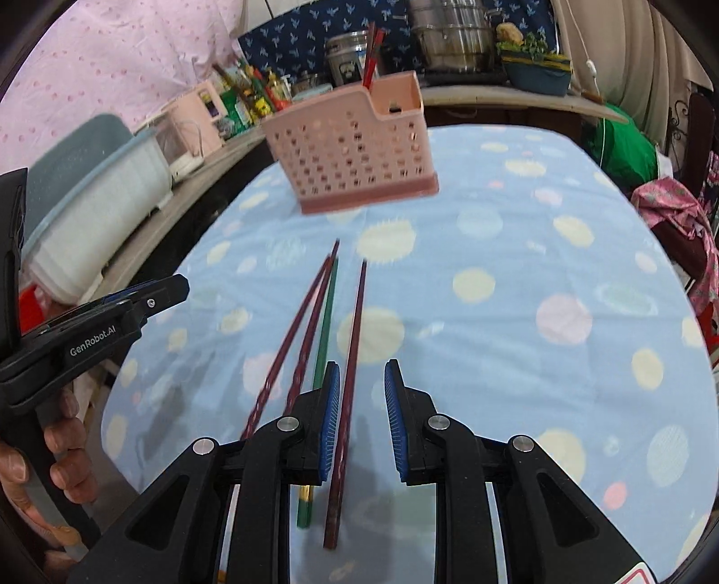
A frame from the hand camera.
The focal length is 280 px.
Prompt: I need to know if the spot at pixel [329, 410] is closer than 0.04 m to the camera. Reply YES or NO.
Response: NO

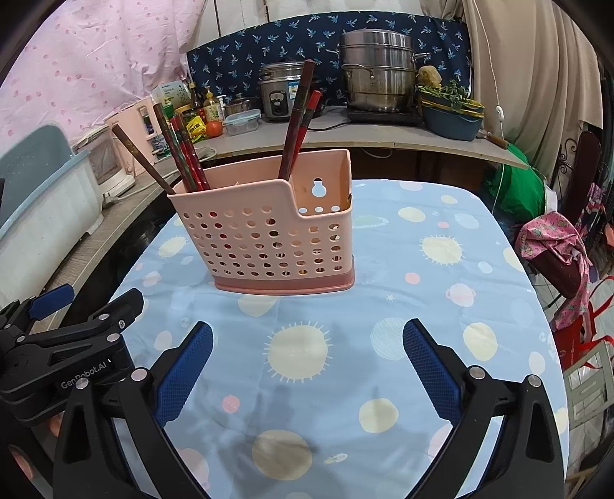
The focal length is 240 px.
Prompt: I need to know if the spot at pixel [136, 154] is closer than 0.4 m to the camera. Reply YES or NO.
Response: YES

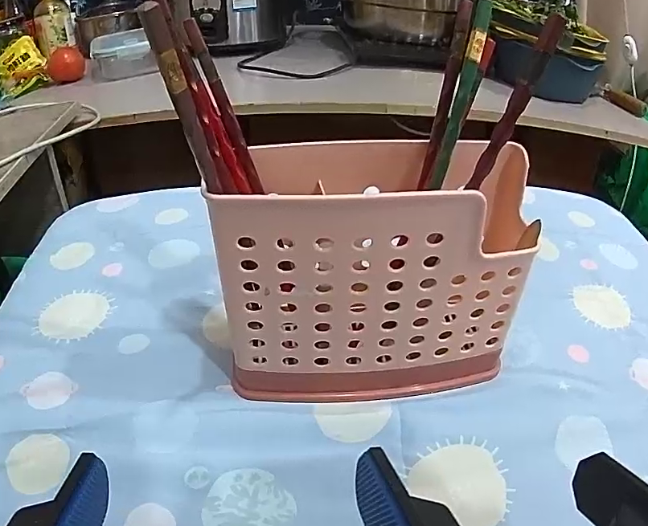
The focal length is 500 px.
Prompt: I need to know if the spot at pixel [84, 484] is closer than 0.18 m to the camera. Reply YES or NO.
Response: YES

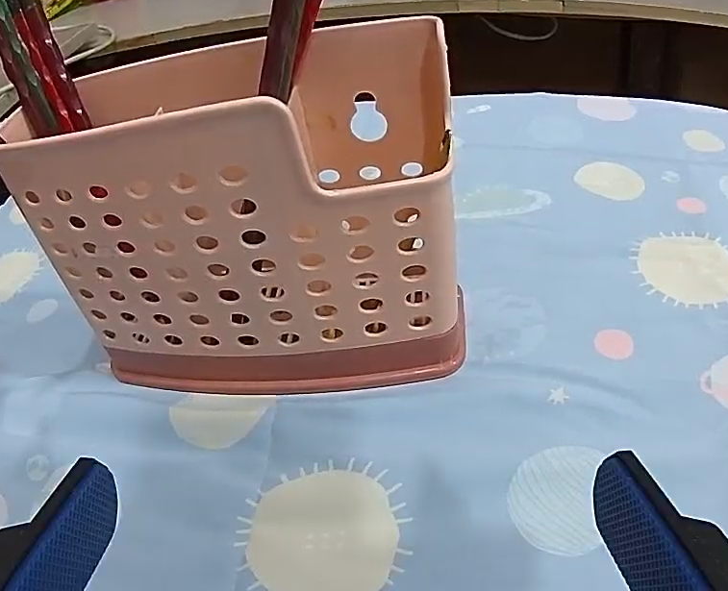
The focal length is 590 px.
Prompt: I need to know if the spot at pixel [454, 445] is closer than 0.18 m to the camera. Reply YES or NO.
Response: NO

